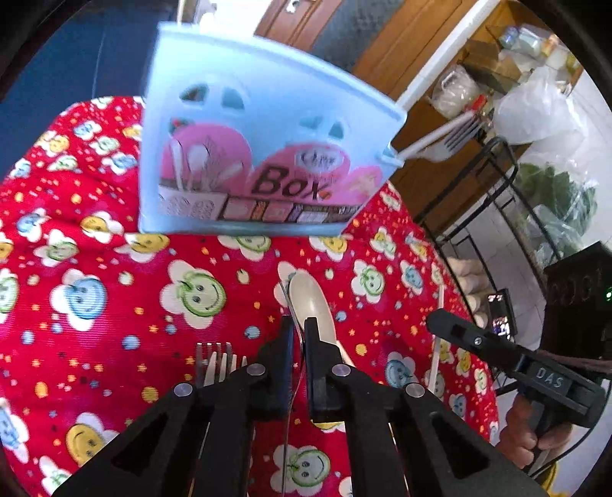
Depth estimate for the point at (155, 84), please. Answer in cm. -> 6.8 cm
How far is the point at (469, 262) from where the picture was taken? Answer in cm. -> 47.4 cm
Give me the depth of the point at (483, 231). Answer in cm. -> 55.8 cm
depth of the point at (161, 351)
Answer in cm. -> 10.7 cm
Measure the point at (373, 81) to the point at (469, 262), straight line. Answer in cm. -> 112.0 cm
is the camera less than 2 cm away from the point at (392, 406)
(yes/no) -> No
